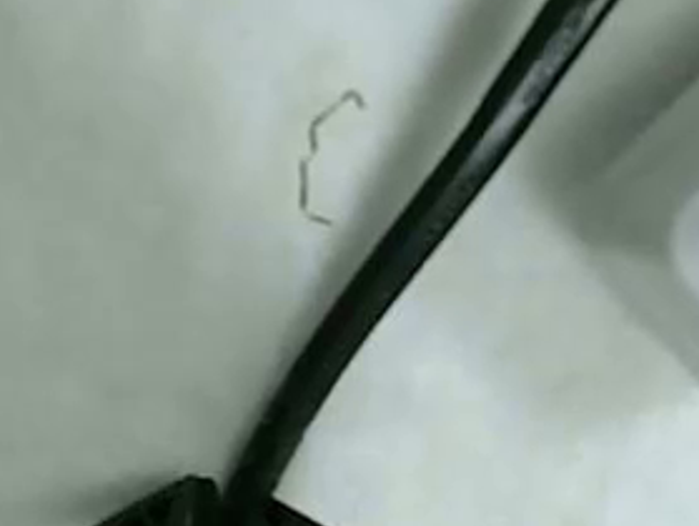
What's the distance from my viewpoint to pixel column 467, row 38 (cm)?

11.0

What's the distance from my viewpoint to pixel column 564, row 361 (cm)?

11.9

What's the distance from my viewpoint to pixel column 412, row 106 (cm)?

11.1

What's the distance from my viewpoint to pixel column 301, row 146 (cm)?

11.0

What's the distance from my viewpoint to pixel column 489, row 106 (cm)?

10.4

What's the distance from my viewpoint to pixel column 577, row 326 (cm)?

11.8

